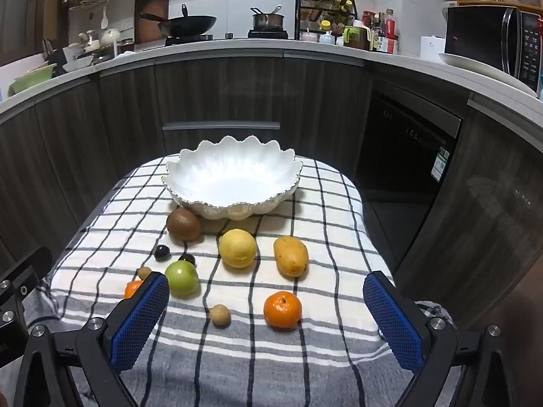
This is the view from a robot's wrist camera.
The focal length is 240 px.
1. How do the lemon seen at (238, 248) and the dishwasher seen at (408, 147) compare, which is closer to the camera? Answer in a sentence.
It's the lemon.
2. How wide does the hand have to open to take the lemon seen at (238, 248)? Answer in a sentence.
It's about 5.5 cm across.
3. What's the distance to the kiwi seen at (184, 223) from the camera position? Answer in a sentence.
That's 36.7 cm.
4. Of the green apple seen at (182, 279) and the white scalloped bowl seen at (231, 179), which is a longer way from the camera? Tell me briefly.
the white scalloped bowl
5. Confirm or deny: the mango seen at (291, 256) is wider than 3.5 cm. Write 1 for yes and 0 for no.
1
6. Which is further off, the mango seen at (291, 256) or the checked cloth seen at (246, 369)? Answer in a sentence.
The mango is the more distant one.
